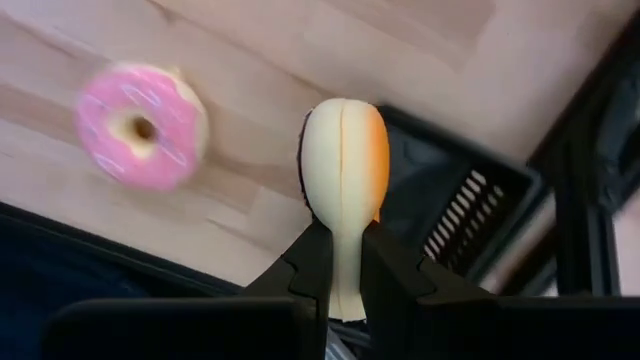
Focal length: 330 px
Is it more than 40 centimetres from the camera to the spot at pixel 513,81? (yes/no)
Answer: no
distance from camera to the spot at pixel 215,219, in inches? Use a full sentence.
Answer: Seen from the camera, the spot at pixel 215,219 lies at a depth of 10.8 inches.
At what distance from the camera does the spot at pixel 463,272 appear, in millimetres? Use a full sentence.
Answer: The spot at pixel 463,272 is at a depth of 257 millimetres.
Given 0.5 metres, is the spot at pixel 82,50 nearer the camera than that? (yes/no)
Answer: yes
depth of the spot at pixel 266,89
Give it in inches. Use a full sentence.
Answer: The estimated depth of the spot at pixel 266,89 from the camera is 9.2 inches.
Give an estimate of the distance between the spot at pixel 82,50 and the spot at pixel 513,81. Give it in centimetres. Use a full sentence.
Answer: The vector from the spot at pixel 82,50 to the spot at pixel 513,81 has a length of 30.3 centimetres.
